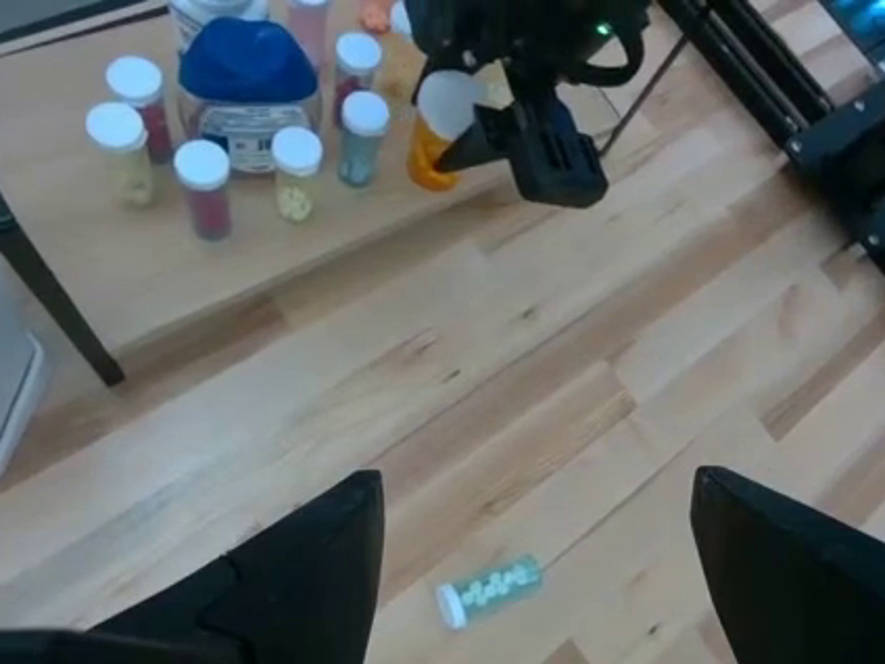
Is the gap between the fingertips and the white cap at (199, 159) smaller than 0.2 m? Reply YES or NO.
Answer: NO
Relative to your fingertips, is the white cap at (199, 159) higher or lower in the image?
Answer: higher
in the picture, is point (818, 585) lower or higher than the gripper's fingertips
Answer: lower
